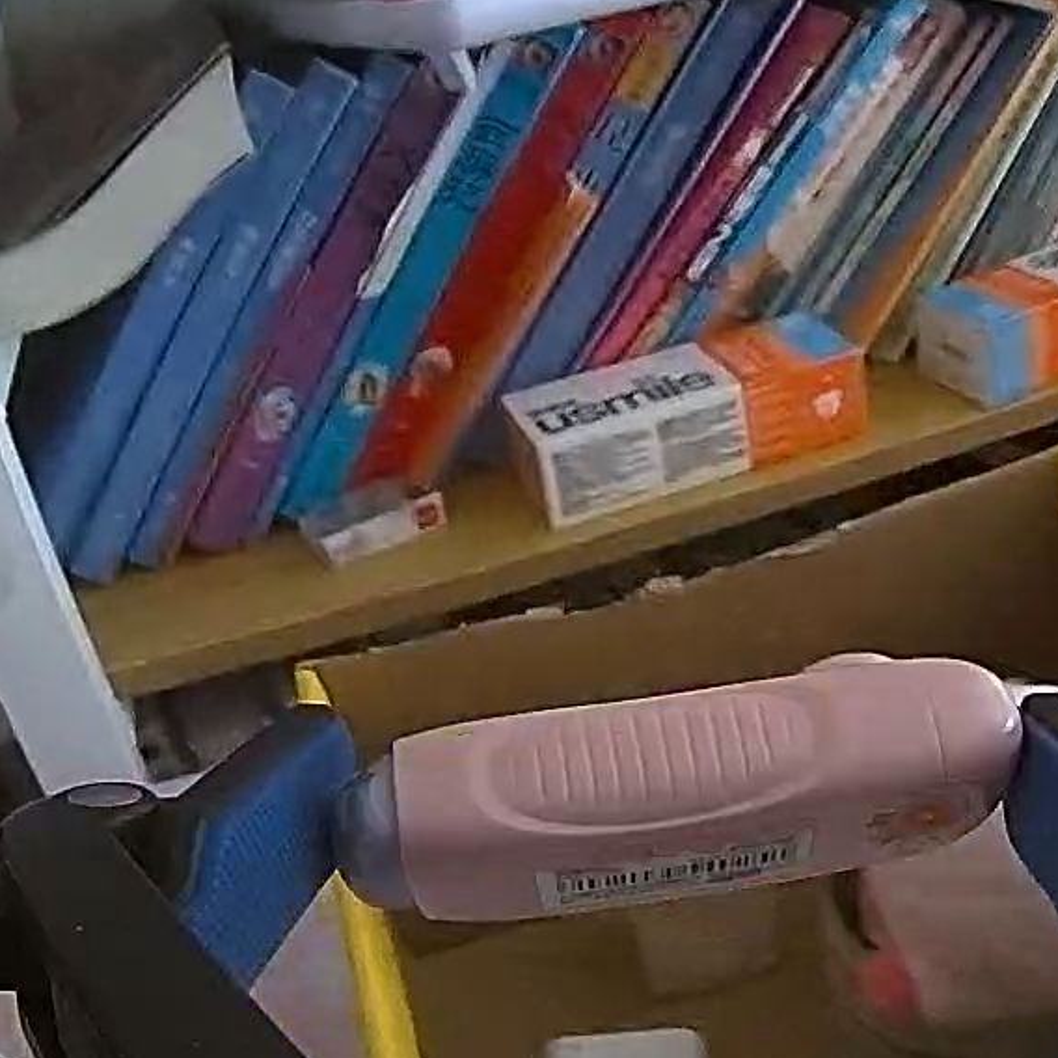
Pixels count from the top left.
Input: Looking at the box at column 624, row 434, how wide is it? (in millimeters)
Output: I'd say 59 millimeters.
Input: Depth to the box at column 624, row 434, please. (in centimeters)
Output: The camera is 55.0 centimeters from the box at column 624, row 434.
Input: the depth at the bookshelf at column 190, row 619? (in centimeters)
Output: 52.1 centimeters or so.
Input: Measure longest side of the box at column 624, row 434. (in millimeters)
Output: Looks like 151 millimeters.
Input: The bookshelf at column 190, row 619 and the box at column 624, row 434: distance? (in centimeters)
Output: Just about 18.9 centimeters.
